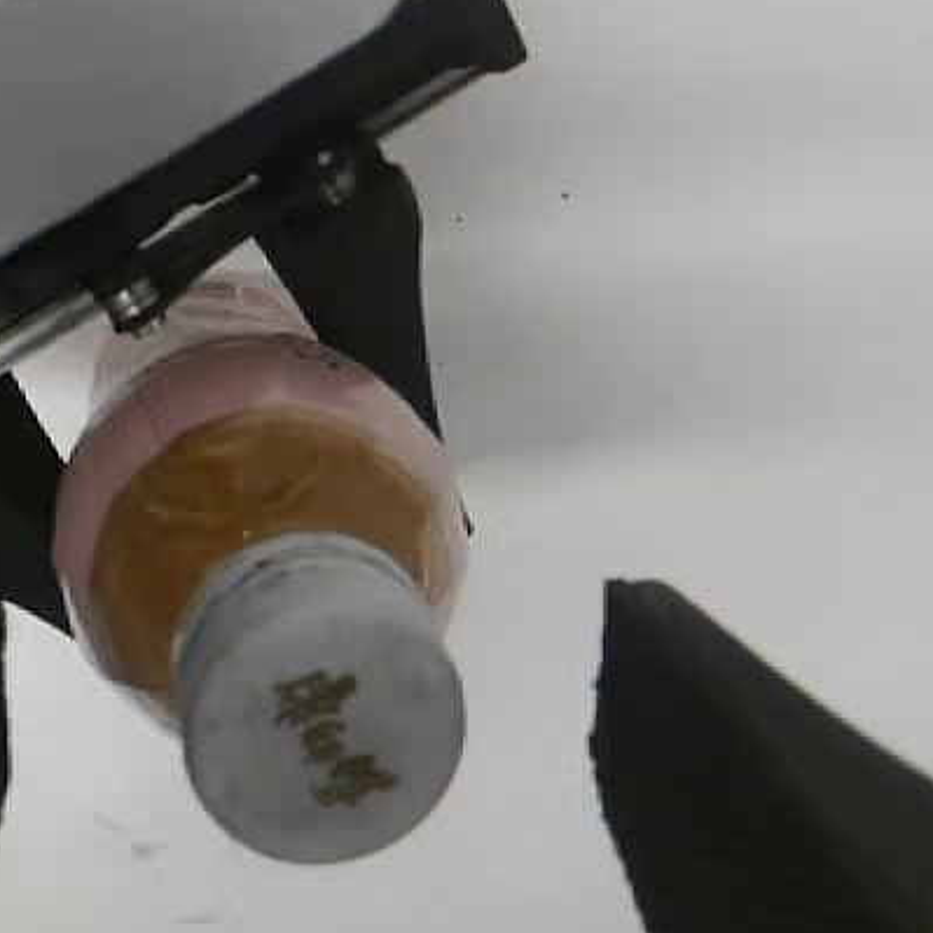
Right now, the cap at (321, 697) is 0.009 m from the gripper tips.
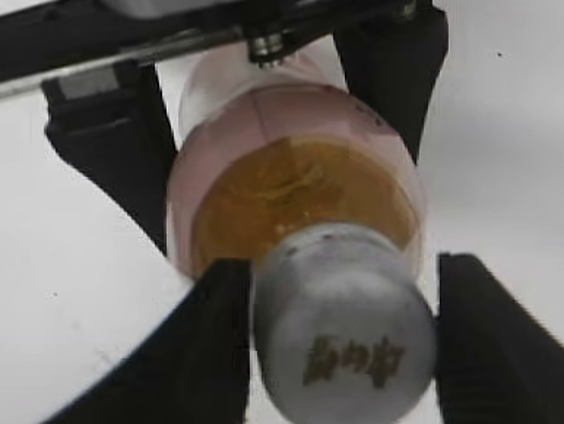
Right now, the cap at (345, 334) is 0.012 m from the gripper tips.
